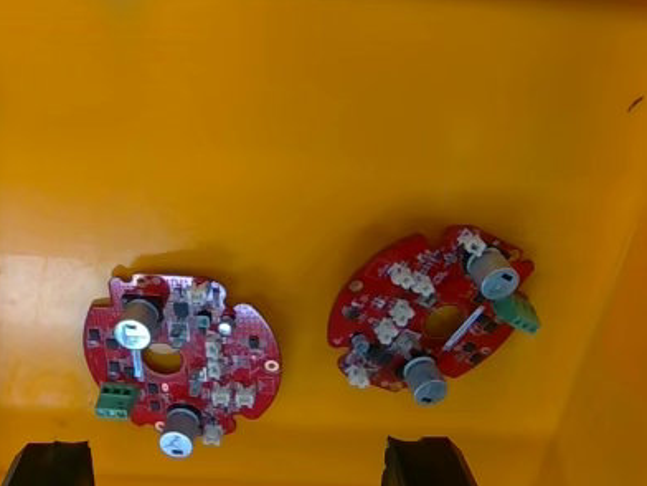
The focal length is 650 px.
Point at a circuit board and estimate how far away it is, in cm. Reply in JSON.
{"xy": [218, 362], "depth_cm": 28.3}
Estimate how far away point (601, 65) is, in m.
0.248
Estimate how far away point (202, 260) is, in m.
0.281
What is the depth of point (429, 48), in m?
0.244
